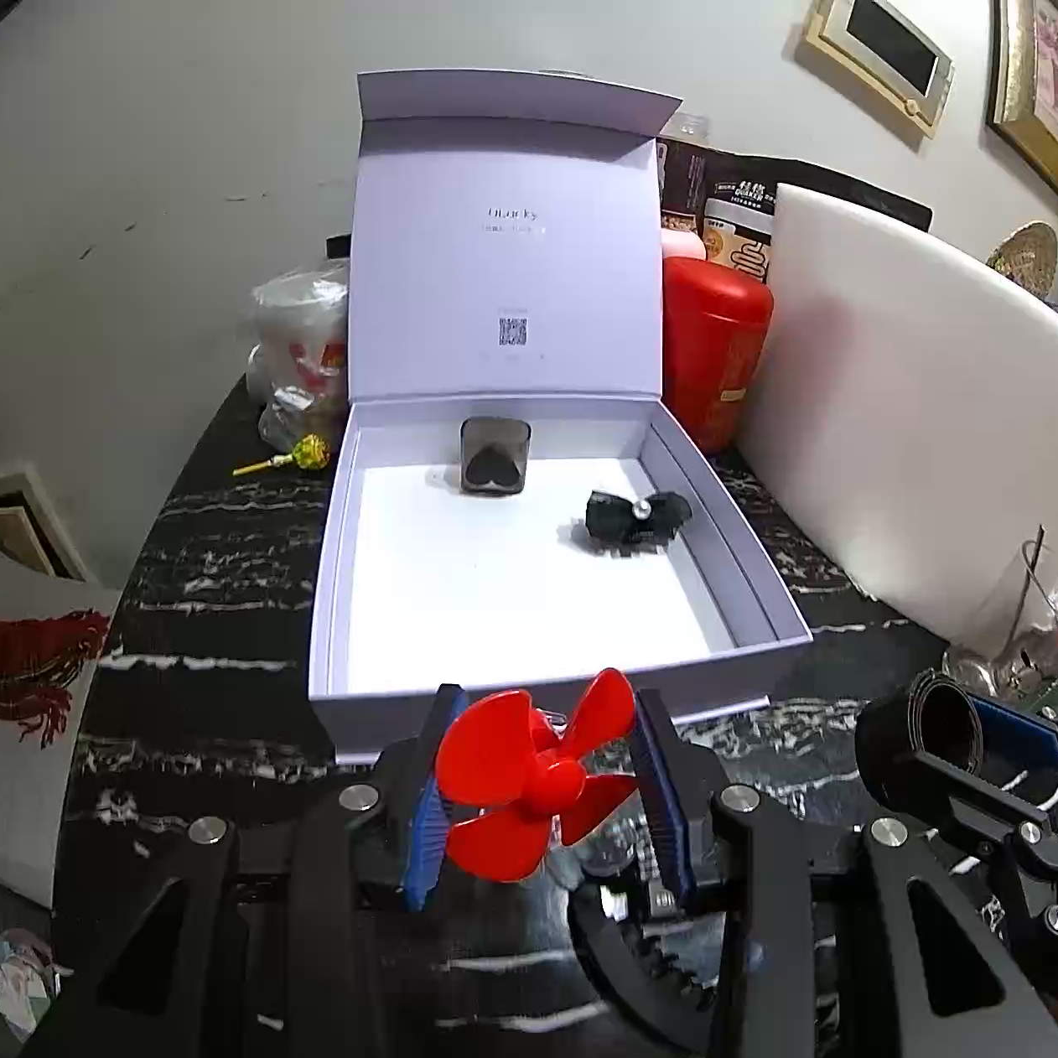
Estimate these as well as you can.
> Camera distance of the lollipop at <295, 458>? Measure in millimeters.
Looks like 344 millimeters.
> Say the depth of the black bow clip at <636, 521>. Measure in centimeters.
I'd say 30.7 centimeters.
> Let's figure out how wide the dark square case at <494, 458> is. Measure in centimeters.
Just about 4.4 centimeters.
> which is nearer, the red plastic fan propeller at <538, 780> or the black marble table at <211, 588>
Pretty sure it's the red plastic fan propeller.
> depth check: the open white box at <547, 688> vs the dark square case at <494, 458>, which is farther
The dark square case sits farther back.
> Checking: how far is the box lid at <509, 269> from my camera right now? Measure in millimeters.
About 312 millimeters from the camera.
